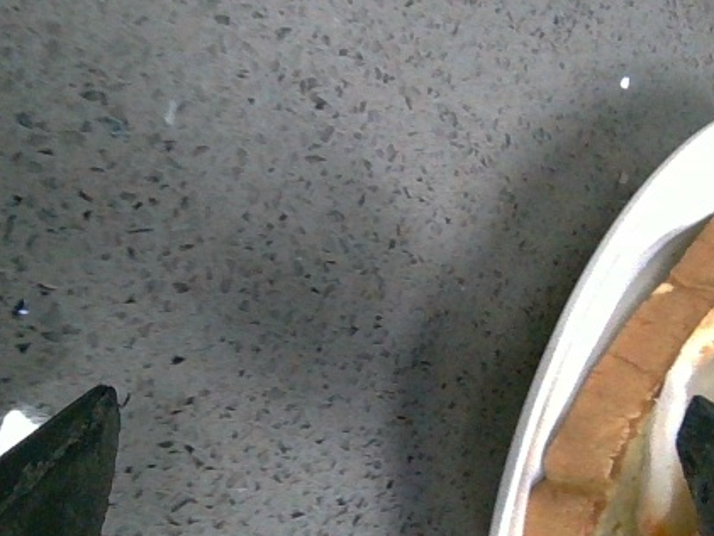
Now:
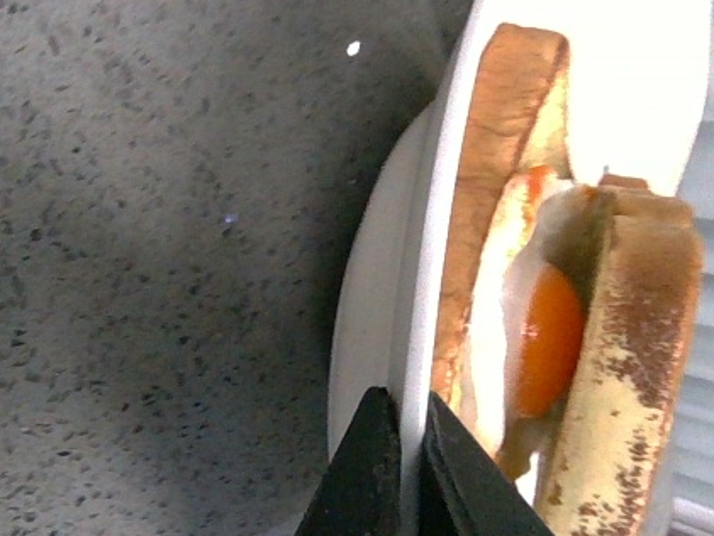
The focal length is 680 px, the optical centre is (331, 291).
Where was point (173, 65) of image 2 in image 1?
[487, 110]
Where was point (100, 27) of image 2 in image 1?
[440, 87]
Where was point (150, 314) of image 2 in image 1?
[467, 308]
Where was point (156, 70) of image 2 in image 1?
[476, 115]
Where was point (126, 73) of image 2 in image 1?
[456, 119]
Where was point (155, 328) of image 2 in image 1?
[471, 319]
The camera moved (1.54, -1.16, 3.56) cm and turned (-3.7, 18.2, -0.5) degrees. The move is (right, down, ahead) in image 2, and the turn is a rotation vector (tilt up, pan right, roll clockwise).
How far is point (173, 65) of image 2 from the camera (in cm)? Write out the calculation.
In image 1: (487, 110)
Lens distortion: small
Corrected for the turn = (487, 110) rotated by (3.7, -18.2, 0.5) degrees = (271, 67)
Parallax in x = 271 - 173 = 98 px
Pixels from centre = 271 - 331 = -60 px
Depth = (focal length * move right - pixels from centre * move ahead) / parallax = (680 * 1.54 - (-60) * 3.56) / 98 = (1047.2 - (-213.6)) / 98 = 1260.8 / 98 = 12.9 cm
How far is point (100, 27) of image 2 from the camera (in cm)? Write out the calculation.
In image 1: (440, 87)
Lens distortion: small
Corrected for the turn = (440, 87) rotated by (3.7, -18.2, 0.5) degrees = (224, 38)
Parallax in x = 224 - 100 = 124 px
Pixels from centre = 224 - 331 = -107 px
Depth = (focal length * move right - pixels from centre * move ahead) / parallax = (680 * 1.54 - (-107) * 3.56) / 124 = (1047.2 - (-380.92)) / 124 = 1428.12 / 124 = 11.5 cm
